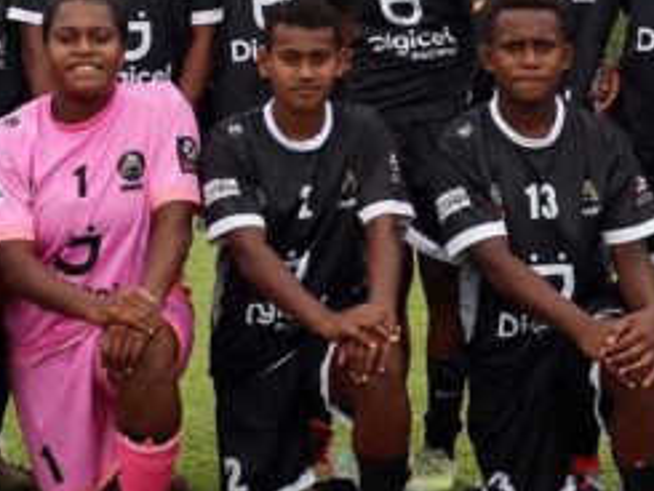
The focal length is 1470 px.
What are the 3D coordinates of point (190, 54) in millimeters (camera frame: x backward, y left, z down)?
(-5299, 495, -695)

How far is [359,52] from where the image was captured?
526cm

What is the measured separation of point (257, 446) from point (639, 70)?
71.1 inches

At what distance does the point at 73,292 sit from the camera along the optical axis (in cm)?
419

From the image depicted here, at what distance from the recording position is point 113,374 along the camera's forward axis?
413 cm

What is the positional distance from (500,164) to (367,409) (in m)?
0.88

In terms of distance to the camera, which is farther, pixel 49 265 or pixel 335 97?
pixel 335 97

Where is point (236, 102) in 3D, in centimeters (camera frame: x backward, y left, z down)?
(-533, 33, -52)

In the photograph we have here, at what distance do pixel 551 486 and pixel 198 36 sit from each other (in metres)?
2.03

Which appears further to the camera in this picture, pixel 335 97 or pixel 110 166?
pixel 335 97

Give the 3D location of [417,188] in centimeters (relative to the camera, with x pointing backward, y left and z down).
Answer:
(-517, -32, -20)

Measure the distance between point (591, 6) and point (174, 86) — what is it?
1.42m

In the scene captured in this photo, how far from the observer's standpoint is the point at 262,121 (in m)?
4.59

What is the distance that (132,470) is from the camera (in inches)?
164

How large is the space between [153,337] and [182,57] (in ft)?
5.14

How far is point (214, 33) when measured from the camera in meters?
5.32

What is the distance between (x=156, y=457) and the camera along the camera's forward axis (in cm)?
416

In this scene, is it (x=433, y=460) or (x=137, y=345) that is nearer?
(x=137, y=345)

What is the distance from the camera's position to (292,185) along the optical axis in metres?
4.52

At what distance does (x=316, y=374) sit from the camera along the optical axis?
457 centimetres

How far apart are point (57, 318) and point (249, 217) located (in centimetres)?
67
